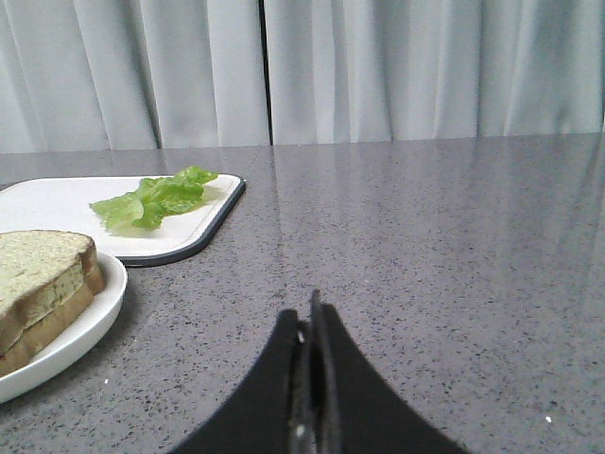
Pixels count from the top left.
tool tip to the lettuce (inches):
16
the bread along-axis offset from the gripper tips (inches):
6
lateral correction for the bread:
left
